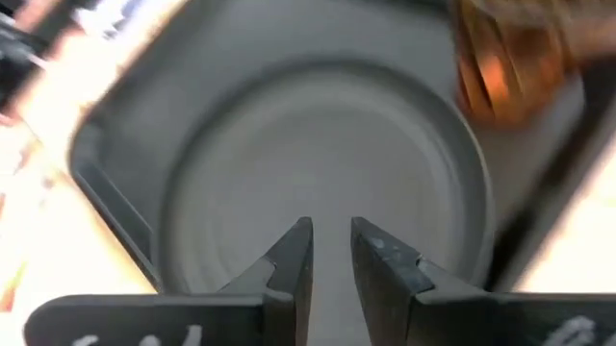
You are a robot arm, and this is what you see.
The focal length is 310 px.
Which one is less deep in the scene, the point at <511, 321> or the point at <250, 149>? the point at <511, 321>
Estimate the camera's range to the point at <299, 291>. ~67 millimeters
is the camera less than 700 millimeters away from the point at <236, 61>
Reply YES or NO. YES
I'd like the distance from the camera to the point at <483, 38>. ~184 millimeters
